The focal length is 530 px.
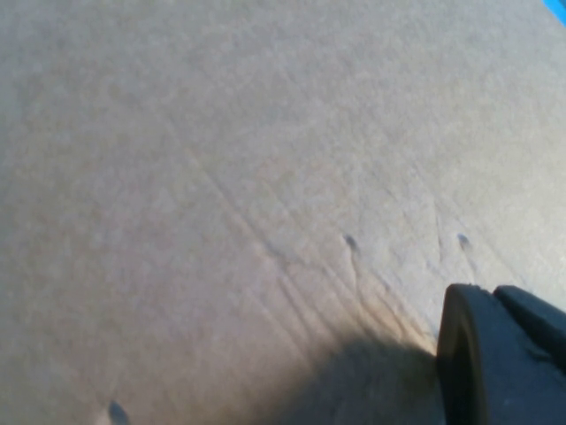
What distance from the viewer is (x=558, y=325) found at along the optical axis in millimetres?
95

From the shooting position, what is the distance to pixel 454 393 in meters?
0.106

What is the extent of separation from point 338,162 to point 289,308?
0.142ft

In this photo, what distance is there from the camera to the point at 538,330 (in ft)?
0.311

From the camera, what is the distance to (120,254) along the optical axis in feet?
0.361

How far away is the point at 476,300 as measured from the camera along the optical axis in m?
0.107

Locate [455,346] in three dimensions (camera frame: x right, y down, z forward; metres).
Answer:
(0.035, 0.025, 0.105)

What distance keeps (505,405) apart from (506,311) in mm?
34

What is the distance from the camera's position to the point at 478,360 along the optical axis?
0.277ft

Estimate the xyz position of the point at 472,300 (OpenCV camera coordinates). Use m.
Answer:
(0.039, 0.016, 0.106)

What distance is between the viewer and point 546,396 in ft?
0.248

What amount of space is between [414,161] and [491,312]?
6.0 centimetres

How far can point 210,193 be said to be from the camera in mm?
123

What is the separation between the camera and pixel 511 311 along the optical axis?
10.3 centimetres

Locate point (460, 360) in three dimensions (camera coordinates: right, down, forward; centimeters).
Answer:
(3.4, 2.6, 10.1)

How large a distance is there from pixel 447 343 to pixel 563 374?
1.21 inches
